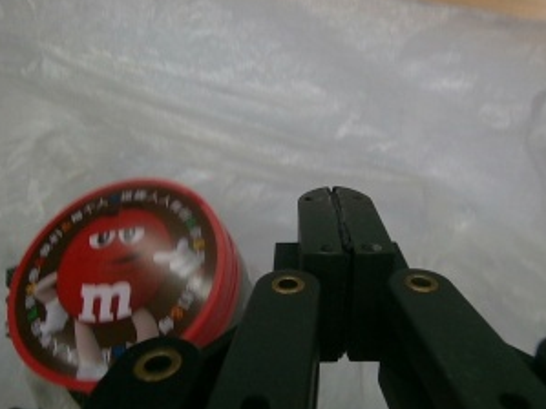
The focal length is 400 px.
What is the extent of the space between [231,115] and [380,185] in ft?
0.35

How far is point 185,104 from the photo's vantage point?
263 mm

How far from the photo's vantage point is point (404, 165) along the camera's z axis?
0.669 ft

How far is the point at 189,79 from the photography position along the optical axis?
0.28 metres

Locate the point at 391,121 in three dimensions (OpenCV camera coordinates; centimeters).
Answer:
(6.8, -4.8, 22.3)

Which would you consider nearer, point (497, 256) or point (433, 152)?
point (497, 256)

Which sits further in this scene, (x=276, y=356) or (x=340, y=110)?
(x=340, y=110)

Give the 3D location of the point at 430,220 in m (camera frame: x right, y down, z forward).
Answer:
(0.075, 0.007, 0.183)

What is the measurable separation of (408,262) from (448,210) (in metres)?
0.03

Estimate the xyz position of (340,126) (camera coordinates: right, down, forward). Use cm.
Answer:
(3.9, -4.5, 22.8)

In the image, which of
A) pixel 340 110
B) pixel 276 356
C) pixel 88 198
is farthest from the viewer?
pixel 340 110

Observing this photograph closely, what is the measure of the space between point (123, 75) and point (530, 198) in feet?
0.88

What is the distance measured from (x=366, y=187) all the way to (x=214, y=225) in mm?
105

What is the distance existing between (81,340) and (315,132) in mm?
163

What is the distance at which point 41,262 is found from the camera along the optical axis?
12.3 cm

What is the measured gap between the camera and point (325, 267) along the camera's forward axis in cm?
8.0

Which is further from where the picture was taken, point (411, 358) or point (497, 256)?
point (497, 256)

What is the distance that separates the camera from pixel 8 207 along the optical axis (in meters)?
0.24

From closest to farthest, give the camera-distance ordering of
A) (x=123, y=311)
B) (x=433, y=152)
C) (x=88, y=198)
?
(x=123, y=311), (x=88, y=198), (x=433, y=152)

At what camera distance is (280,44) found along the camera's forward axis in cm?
28.2

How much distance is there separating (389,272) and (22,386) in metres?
0.18

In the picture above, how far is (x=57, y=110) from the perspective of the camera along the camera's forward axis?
283mm

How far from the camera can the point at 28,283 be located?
0.12 metres
